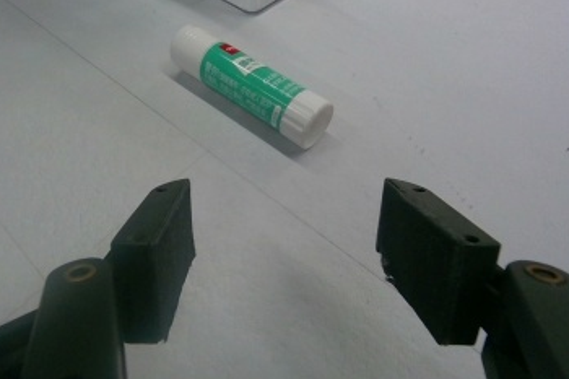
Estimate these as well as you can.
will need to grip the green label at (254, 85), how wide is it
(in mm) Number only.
22
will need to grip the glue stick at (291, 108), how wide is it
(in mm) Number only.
23
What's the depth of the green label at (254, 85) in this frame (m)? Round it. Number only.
0.17
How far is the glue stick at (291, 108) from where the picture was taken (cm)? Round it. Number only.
16
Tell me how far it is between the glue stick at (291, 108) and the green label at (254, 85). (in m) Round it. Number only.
0.02
